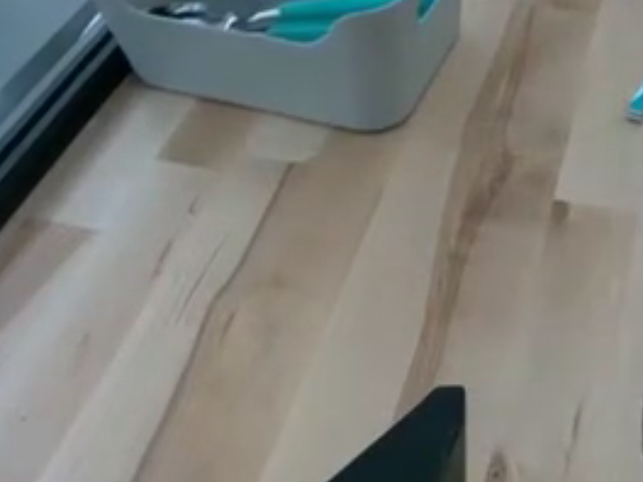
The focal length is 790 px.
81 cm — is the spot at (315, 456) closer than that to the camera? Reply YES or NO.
YES
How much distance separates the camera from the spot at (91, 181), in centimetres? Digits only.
45.6
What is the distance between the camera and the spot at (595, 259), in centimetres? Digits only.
36.4
